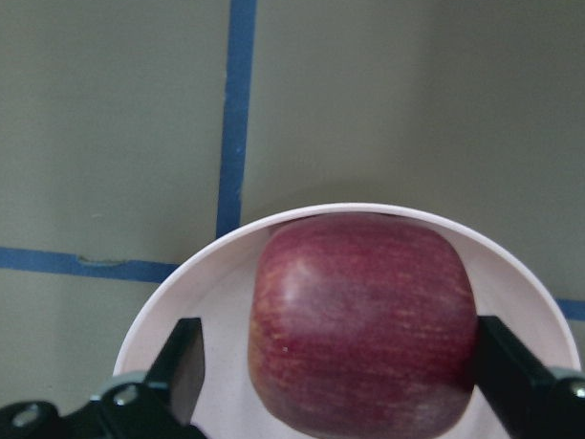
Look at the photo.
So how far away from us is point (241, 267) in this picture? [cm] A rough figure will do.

18 cm

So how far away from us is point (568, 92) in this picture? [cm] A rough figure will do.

17 cm

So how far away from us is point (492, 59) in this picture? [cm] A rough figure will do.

16 cm

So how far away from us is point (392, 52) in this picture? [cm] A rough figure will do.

16 cm

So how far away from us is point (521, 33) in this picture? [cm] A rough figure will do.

16 cm

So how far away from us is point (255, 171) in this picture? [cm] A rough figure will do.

18 cm

